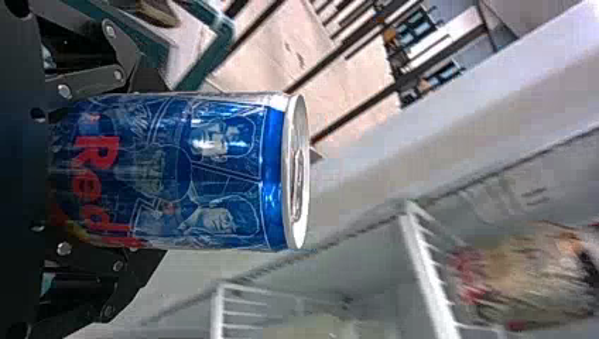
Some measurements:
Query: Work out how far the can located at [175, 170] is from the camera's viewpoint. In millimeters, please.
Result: The depth is 97mm.
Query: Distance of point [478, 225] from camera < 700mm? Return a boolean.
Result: True
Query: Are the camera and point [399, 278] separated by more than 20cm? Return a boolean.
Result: True
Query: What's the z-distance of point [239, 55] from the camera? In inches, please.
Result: Somewhere near 52.4in.
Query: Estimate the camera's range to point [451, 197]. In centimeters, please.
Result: Estimated at 31.2cm.
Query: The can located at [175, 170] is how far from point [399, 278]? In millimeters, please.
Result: roughly 530mm
